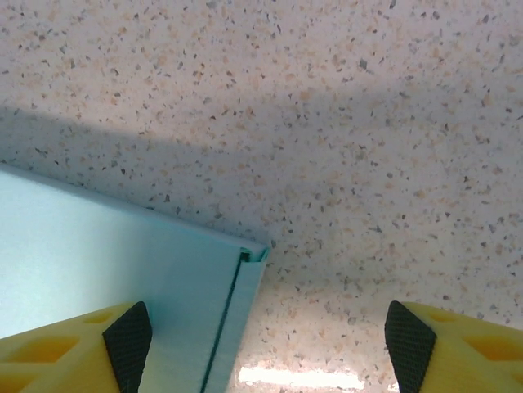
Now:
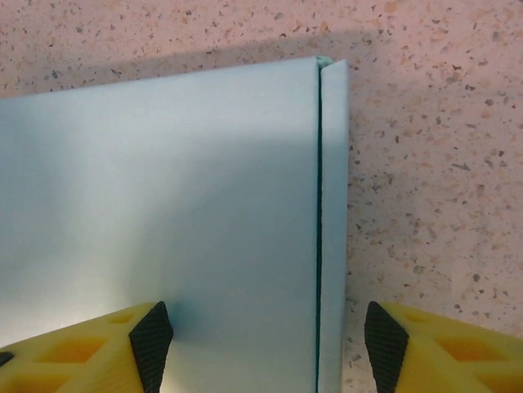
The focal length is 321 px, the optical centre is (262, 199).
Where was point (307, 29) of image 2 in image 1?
[234, 113]
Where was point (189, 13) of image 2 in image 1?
[117, 95]
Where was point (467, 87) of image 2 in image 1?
[372, 163]
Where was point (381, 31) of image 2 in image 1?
[298, 115]
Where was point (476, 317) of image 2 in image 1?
hidden
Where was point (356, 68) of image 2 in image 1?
[281, 148]
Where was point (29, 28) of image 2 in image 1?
out of view
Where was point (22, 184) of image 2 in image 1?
out of view
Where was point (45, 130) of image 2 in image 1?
out of view
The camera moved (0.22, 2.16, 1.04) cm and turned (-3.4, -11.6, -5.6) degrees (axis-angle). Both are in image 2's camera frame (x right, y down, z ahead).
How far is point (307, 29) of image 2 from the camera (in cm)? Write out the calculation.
Same point in image 1: (234, 113)
Lens distortion: small
Without the rotation = (234, 113) rotated by (3.4, 11.6, 5.6) degrees = (309, 92)
Parallax in y = 92 − 29 = 63 px
Pixels from centre = 92 − 199 = -107 px
Depth = (focal length × move down − pixels from centre × move ahead) ÷ parallax = (321 × 2.16 − (-107) × 1.04) ÷ 63 = (693.36 − (-111.28)) ÷ 63 = 804.64 ÷ 63 = 12.8 cm
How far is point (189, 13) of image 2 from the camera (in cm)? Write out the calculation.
Same point in image 1: (117, 95)
Lens distortion: small
Without the rotation = (117, 95) rotated by (3.4, 11.6, 5.6) degrees = (198, 71)
Parallax in y = 71 − 13 = 58 px
Pixels from centre = 71 − 199 = -128 px
Depth = (focal length × move down − pixels from centre × move ahead) ÷ parallax = (321 × 2.16 − (-128) × 1.04) ÷ 58 = (693.36 − (-133.12)) ÷ 58 = 826.48 ÷ 58 = 14.2 cm
